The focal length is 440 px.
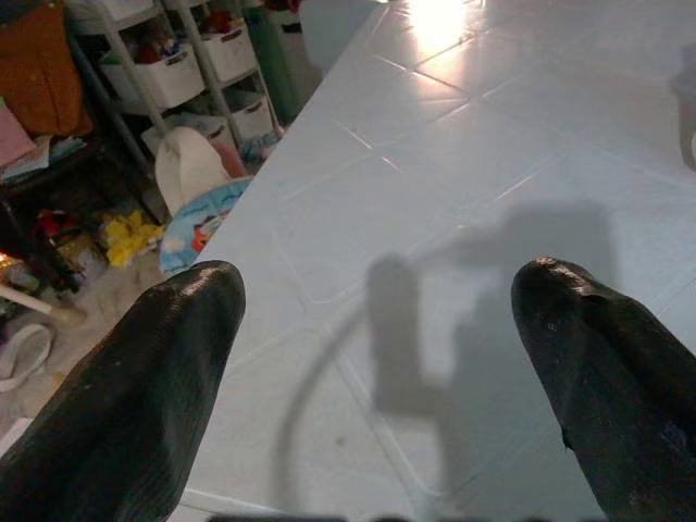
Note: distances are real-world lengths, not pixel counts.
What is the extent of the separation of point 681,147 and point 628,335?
0.294 m

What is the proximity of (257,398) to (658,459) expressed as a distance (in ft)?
0.559

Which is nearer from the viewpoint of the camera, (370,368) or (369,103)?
(370,368)

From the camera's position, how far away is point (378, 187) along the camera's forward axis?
0.315 meters

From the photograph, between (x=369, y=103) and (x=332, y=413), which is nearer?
(x=332, y=413)

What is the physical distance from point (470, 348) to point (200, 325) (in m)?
0.150

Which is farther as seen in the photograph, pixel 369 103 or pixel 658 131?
pixel 369 103

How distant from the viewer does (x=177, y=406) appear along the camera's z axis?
69 millimetres

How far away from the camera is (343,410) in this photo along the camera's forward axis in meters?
0.190

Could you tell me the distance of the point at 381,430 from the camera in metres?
0.181

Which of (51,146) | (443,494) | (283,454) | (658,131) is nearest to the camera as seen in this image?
(443,494)

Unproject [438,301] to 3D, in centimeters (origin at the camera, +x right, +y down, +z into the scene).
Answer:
(4.4, 2.2, 22.5)

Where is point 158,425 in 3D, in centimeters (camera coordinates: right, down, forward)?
(-2.8, 2.4, 6.4)

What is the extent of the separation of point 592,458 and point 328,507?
118 millimetres

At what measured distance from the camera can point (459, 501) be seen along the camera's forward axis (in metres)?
0.156

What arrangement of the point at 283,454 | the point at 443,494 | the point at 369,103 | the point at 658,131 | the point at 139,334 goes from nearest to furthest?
the point at 139,334
the point at 443,494
the point at 283,454
the point at 658,131
the point at 369,103

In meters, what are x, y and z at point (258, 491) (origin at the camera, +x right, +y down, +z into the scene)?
(-0.037, 0.091, 0.172)

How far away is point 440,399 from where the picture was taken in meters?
0.186

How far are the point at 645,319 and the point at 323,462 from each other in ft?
0.461

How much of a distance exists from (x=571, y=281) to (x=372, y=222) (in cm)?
20.5

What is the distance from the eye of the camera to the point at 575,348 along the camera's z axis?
0.249 ft

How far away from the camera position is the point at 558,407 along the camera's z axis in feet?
0.275

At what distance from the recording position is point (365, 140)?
1.222 ft
